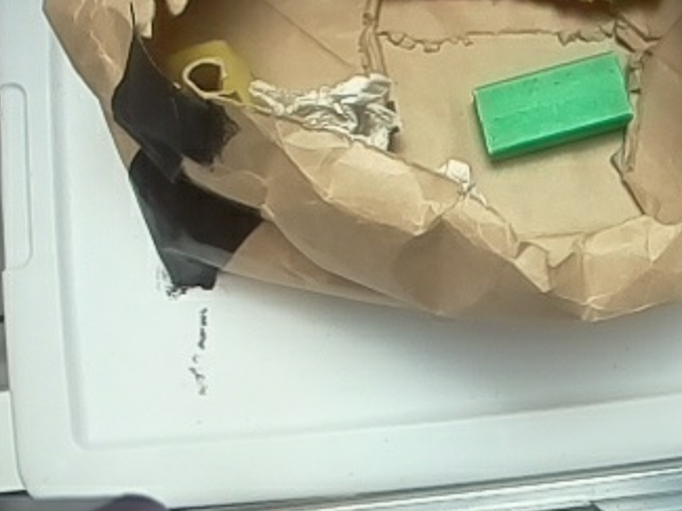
the green block distance to camera: 29 centimetres.
required jaw opening for the green block: 3 centimetres.
the green block measured length: 6 centimetres.
distance from camera to the bag: 18 centimetres.
Euclidean the bag at column 487, row 253–the green block at column 550, row 104: 13 centimetres.
